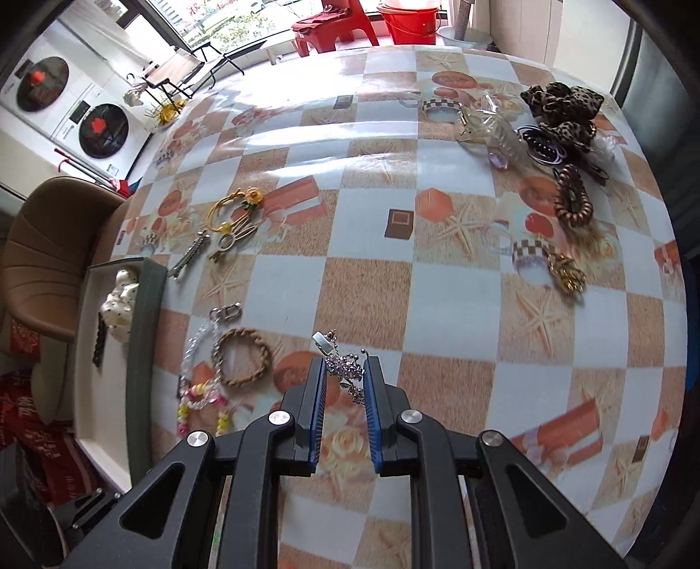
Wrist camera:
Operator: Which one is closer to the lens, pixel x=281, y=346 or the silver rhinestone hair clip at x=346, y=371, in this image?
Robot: the silver rhinestone hair clip at x=346, y=371
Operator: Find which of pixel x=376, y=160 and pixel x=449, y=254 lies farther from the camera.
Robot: pixel x=376, y=160
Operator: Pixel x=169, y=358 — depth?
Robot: around 23.3 cm
